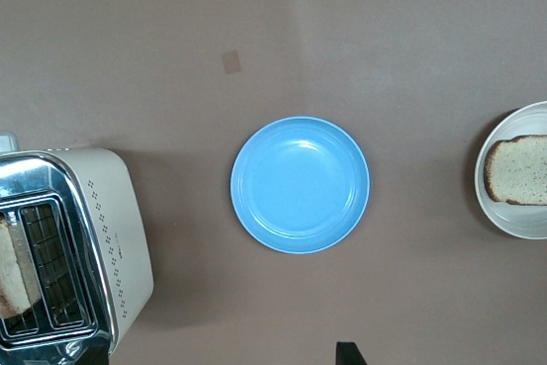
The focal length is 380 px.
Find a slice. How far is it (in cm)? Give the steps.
Position in the image: (524, 165)
Endpoints: (523, 136), (523, 205)
Apparent size = 205 − 136 = 69 px
Actual size ≈ 10.0 cm
Depth = focal length × actual size ÷ apparent size = 380 × 10.0 ÷ 69 = 55.1 cm
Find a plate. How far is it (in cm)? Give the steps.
Position in the image: (300, 177)
Endpoints: (250, 234), (349, 135)
Apparent size = √((349 − 250)² + (234 − 135)²) = 140 px
Actual size ≈ 20.0 cm
Depth = focal length × actual size ÷ apparent size = 380 × 20.0 ÷ 140 = 54.3 cm
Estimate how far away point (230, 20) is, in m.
0.54
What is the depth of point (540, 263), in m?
0.59
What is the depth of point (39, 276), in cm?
41.7
